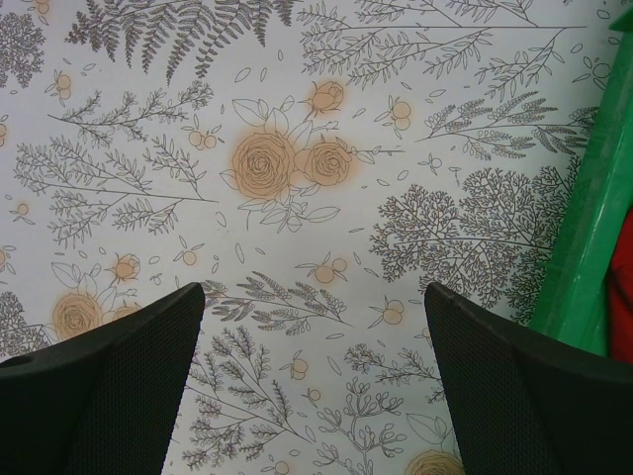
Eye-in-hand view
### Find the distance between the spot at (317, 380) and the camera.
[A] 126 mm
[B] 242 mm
[B] 242 mm

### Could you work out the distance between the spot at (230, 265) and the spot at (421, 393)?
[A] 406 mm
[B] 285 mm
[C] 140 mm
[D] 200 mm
[C] 140 mm

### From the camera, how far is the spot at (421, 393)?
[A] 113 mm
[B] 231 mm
[B] 231 mm

